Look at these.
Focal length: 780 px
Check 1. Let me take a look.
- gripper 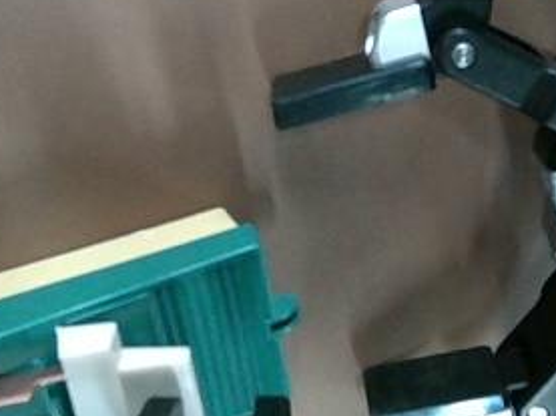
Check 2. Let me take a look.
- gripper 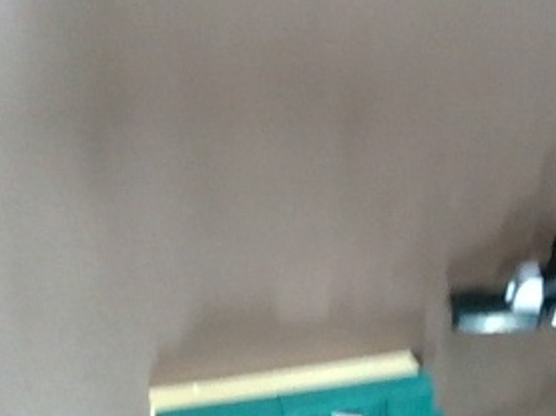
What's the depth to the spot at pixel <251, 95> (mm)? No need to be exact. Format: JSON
{"value_mm": 295}
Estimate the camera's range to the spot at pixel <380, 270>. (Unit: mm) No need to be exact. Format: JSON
{"value_mm": 337}
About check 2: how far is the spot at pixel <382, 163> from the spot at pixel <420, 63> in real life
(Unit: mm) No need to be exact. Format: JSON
{"value_mm": 43}
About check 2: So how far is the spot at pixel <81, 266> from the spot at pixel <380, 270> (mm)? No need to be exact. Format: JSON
{"value_mm": 125}
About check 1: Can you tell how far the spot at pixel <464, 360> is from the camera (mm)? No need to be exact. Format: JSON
{"value_mm": 221}
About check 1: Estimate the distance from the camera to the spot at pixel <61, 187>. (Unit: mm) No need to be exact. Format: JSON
{"value_mm": 179}
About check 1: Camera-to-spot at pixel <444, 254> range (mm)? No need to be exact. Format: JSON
{"value_mm": 224}
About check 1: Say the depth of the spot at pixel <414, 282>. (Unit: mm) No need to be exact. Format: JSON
{"value_mm": 223}
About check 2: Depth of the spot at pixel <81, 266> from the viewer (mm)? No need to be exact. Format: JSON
{"value_mm": 305}
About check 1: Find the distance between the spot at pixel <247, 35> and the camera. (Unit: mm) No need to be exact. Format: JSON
{"value_mm": 183}
